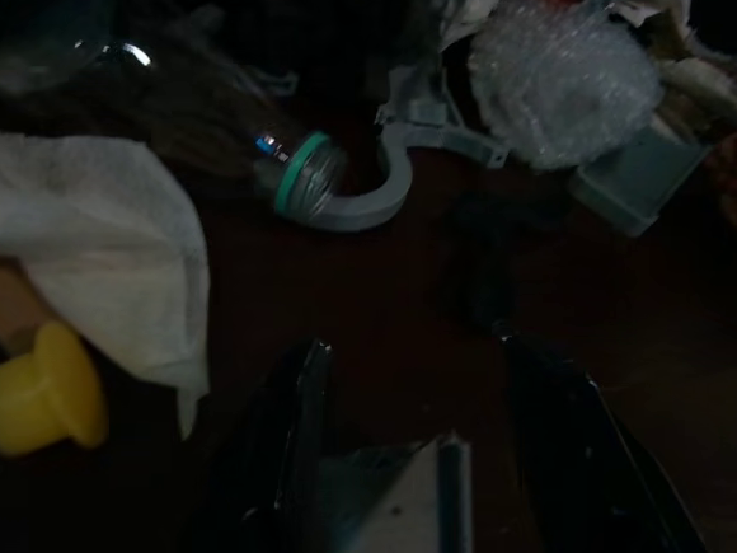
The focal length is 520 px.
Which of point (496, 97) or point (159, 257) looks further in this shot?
point (496, 97)

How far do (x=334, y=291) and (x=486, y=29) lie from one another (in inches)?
6.70

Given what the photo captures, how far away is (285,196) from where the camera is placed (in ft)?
0.53

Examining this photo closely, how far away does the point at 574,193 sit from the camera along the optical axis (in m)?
0.27

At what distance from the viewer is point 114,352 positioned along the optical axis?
0.420 feet

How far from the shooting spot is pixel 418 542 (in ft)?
0.38

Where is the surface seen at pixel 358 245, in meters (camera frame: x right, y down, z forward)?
(-0.004, -0.012, 0.198)

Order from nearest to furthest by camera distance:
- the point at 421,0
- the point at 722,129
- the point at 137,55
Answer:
the point at 137,55, the point at 421,0, the point at 722,129

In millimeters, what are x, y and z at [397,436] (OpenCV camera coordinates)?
(8, 46, 146)

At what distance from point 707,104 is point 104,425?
38.8 centimetres

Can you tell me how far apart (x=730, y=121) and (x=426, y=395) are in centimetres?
29.7

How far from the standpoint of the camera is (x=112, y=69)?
165mm

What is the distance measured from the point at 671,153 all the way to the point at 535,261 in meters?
0.13

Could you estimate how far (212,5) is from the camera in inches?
8.46

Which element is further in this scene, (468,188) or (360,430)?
(468,188)

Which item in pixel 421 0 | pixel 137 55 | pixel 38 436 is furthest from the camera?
pixel 421 0

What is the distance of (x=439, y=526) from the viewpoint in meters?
0.12

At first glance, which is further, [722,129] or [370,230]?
[722,129]

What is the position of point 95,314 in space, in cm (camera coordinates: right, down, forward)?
(-7.0, 1.0, 12.9)

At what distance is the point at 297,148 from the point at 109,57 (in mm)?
69

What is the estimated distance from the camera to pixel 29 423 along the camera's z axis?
11.2 cm

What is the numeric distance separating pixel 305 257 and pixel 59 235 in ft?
0.26

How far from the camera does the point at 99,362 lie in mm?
135
